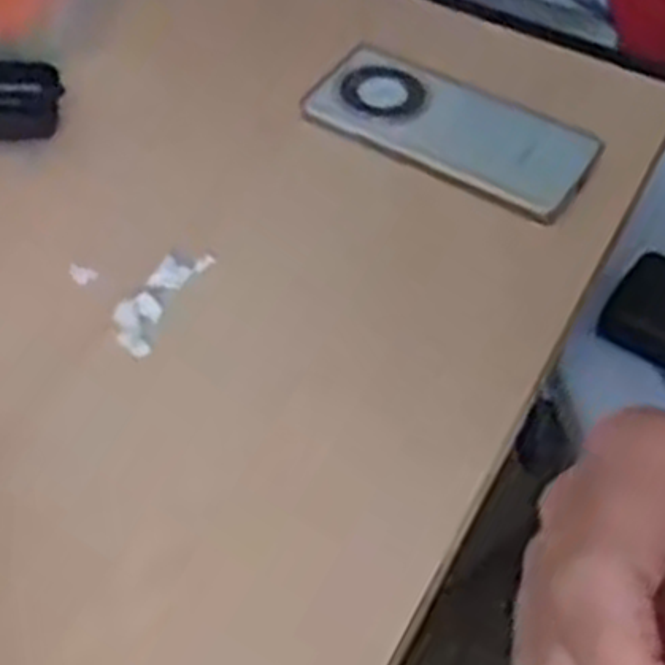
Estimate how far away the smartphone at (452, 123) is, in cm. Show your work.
Edges: (326, 74), (581, 186)
Physical size across the line of sight: about 16.1 cm
Size in the image = sqrt((581 - 326)^2 + (186 - 74)^2) = 279 px
Focal length: about 1210 px
Depth = focal length * physical size / size in the image = 1210 * 16.1 / 279 = 69.8 cm
